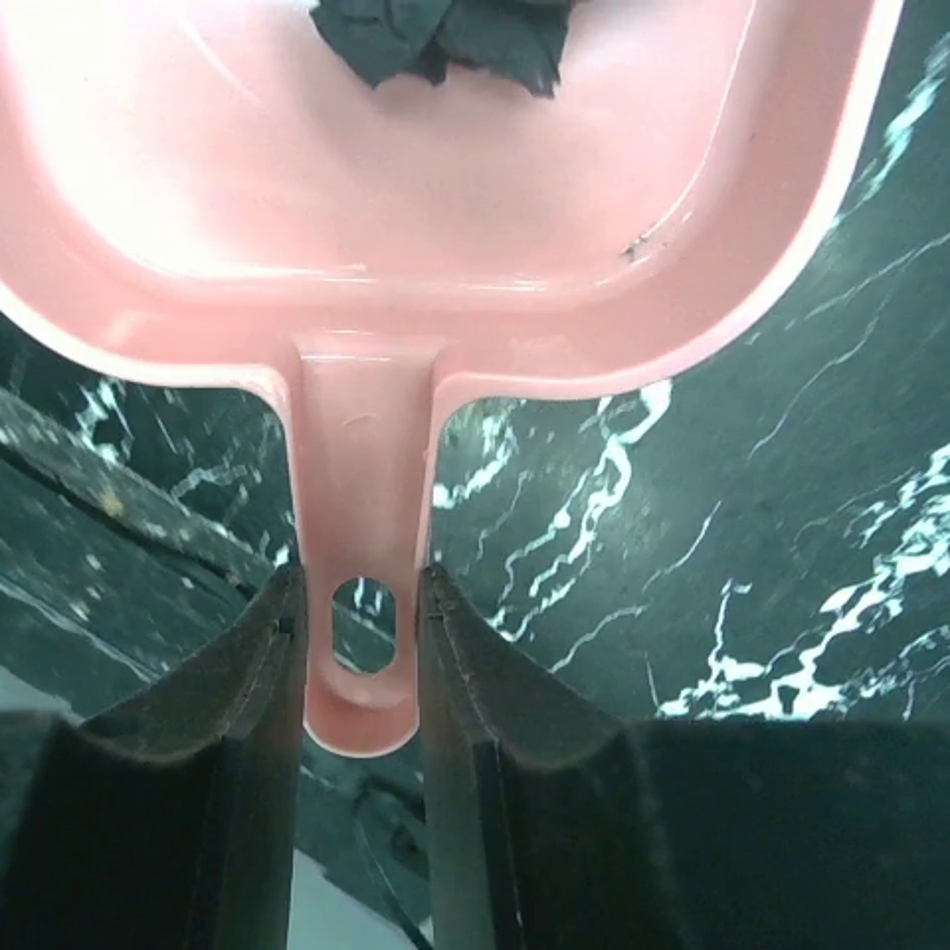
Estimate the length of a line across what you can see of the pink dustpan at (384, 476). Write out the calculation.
True size ≈ 12.5 cm
Edges: (384, 82), (384, 753)
Size in the image = 753 - 82 = 671 px
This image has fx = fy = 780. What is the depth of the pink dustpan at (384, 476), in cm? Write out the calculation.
Depth = focal length × true size / size in the image = 780 × 12.5 / 671 = 14.5 cm
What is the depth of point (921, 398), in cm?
30.5
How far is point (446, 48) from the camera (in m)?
0.129
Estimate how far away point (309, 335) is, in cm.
13.5
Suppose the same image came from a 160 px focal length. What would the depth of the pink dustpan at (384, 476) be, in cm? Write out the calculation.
Depth = focal length × true size / size in the image = 160 × 12.5 / 671 = 3.0 cm
